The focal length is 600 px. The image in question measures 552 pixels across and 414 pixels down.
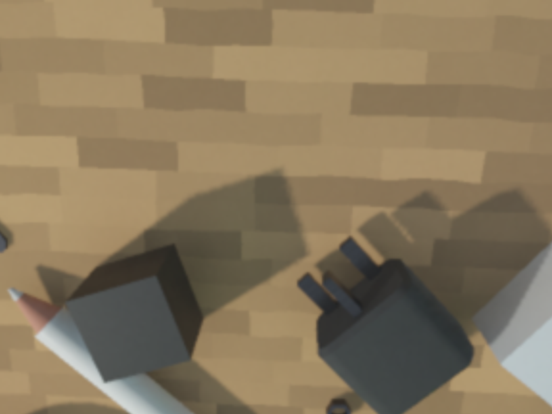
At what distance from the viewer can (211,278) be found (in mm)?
243

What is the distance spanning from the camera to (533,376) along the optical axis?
21.0cm

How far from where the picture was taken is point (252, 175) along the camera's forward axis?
0.231m

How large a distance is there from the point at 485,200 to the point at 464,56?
5.4 cm

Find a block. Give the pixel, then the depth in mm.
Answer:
(137, 315), 210 mm

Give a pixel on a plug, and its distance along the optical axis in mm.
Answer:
(386,334), 210 mm

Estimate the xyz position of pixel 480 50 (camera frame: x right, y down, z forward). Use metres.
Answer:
(0.071, -0.054, 0.217)

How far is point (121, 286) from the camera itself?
0.679 ft

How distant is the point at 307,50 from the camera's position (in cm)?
21.9

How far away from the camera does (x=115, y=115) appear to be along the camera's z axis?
0.743ft

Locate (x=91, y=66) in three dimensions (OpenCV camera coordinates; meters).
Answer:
(-0.067, -0.050, 0.222)

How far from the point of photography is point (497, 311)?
233mm

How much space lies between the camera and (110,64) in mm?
222

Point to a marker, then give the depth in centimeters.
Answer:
(148, 405), 24.2 centimeters
